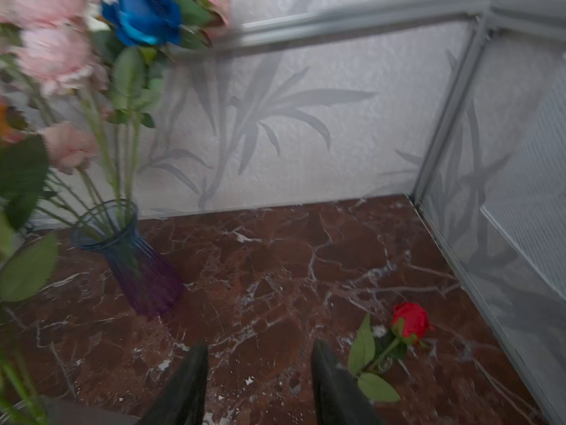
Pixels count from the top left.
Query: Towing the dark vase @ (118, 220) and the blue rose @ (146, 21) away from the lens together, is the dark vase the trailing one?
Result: No
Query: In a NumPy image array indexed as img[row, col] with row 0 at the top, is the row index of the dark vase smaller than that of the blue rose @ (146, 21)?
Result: No
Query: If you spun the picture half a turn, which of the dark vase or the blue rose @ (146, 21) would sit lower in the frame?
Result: The blue rose
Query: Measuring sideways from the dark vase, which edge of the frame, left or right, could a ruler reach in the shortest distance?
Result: Left
